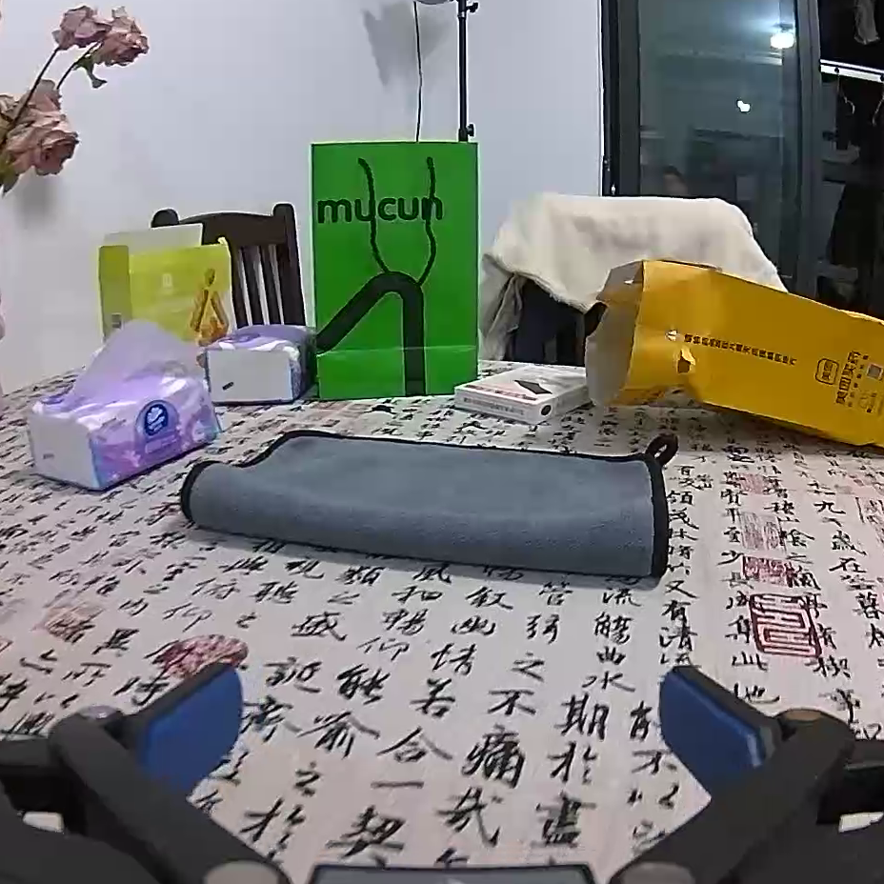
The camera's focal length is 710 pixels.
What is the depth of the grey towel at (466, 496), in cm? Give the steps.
True span ≈ 29.3 cm
Edge pixels: (183, 484), (666, 506)
Span in pixels = √((666 - 183)² + (506 - 484)²) = 484 px
Depth = focal length × true span / span in pixels = 710 × 29.3 / 484 = 43.0 cm
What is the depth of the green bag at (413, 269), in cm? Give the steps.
True span ≈ 16.9 cm
Edge pixels: (313, 271), (476, 268)
Span in pixels = √((476 - 313)² + (271 - 268)²) = 163 px
Depth = focal length × true span / span in pixels = 710 × 16.9 / 163 = 73.6 cm
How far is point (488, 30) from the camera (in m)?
1.758
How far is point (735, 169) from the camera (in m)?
1.938
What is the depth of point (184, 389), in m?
0.559
